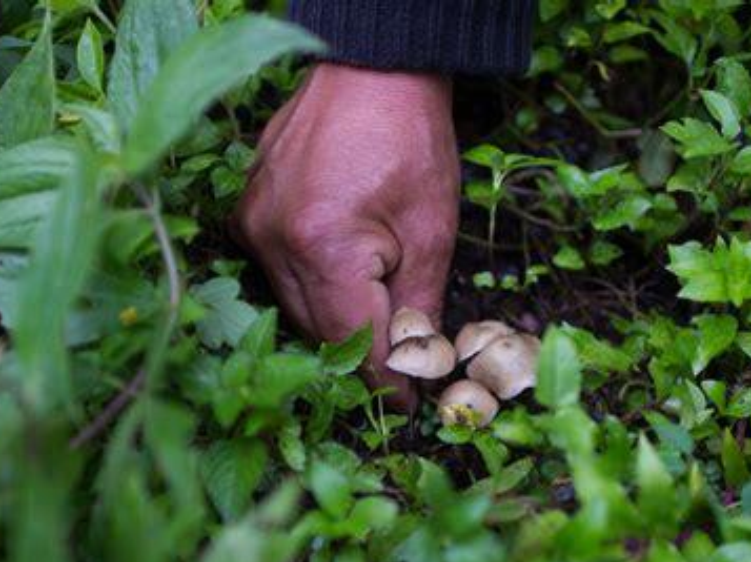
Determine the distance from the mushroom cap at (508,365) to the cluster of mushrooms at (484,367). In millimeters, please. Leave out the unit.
13
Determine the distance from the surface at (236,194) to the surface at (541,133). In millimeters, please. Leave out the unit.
209
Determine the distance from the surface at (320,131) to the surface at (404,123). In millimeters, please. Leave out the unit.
40
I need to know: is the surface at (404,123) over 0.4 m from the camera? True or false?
True
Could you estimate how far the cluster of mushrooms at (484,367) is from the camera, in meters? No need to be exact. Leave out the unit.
0.76
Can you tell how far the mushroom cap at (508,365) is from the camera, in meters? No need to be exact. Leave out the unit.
0.75
